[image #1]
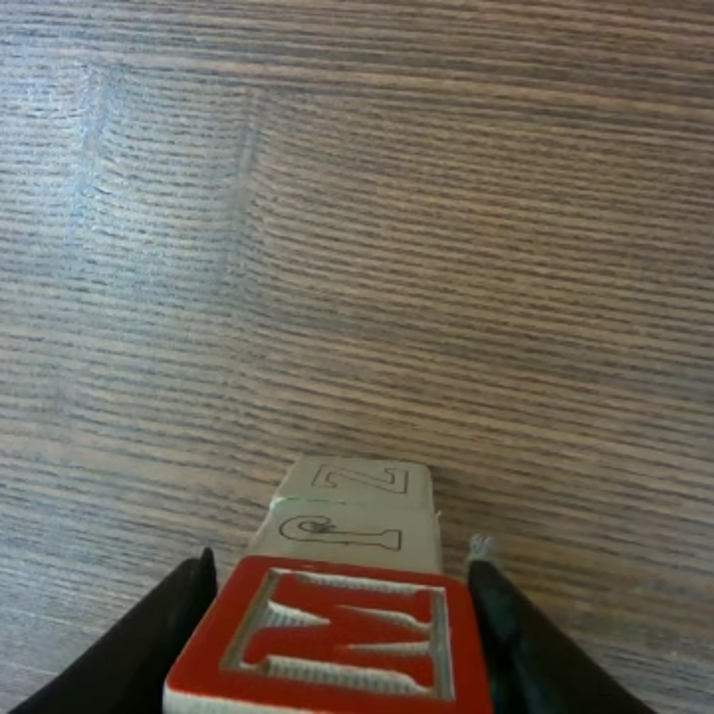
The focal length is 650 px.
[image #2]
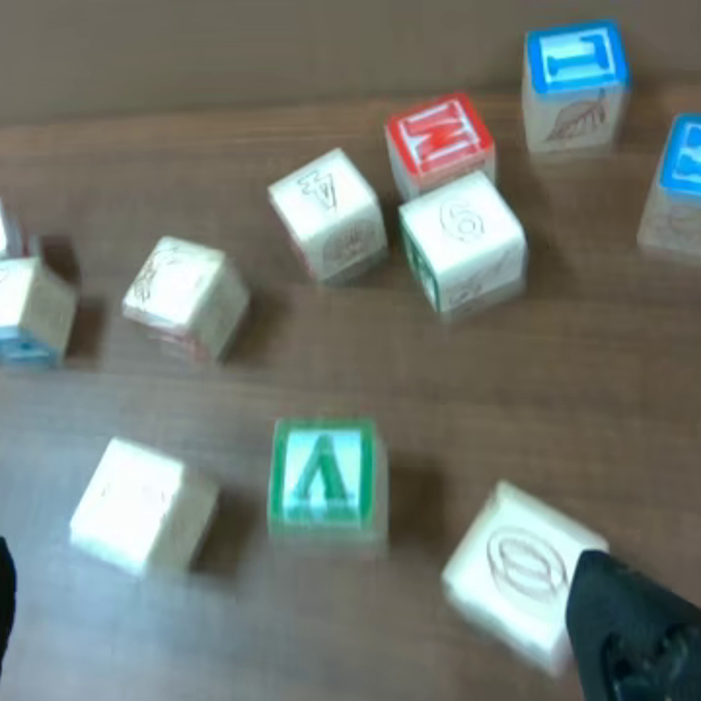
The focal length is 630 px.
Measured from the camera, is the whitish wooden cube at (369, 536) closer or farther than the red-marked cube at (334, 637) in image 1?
Farther
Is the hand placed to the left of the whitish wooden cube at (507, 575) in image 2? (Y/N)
Y
